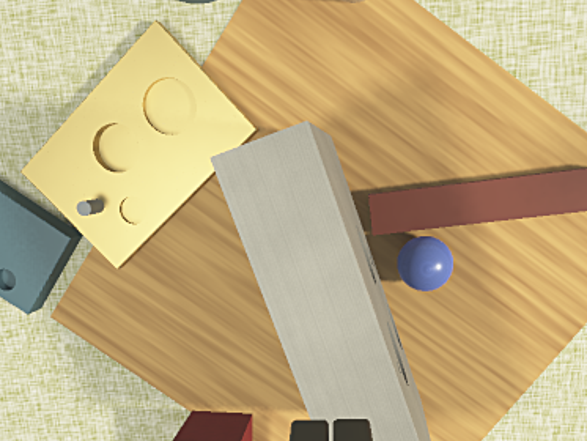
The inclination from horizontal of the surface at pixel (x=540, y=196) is 0°.
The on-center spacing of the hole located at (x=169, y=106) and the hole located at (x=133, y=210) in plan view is 8.1 cm.
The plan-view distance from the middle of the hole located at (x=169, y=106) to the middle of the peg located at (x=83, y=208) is 9.3 cm.
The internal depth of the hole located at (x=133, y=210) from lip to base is 0.4 cm.
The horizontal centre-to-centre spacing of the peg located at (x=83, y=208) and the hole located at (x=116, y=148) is 4.6 cm.
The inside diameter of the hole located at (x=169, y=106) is 4.0 cm.
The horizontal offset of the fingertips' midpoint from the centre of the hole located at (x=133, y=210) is 16.7 cm.
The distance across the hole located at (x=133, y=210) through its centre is 2.1 cm.
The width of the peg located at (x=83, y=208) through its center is 1.1 cm.
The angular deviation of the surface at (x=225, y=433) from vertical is 0°.
